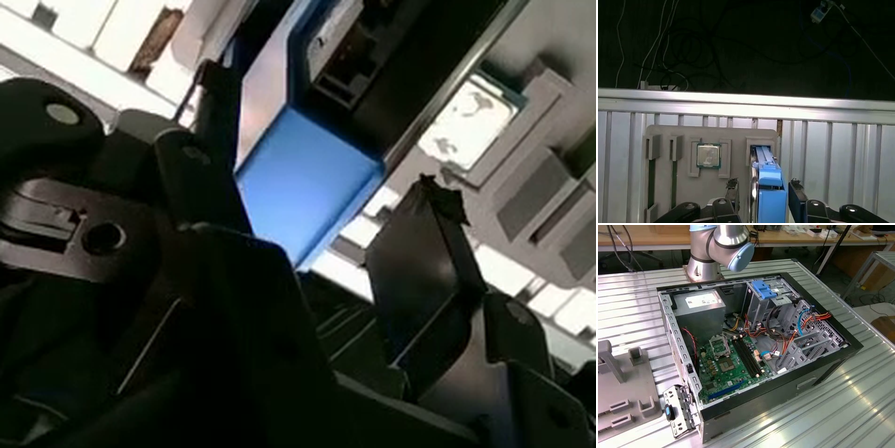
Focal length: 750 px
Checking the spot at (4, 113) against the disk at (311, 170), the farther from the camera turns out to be the disk at (311, 170).
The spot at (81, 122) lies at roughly 103 mm from the camera.
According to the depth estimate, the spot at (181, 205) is 98 mm from the camera.
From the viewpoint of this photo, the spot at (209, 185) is 106 mm away.
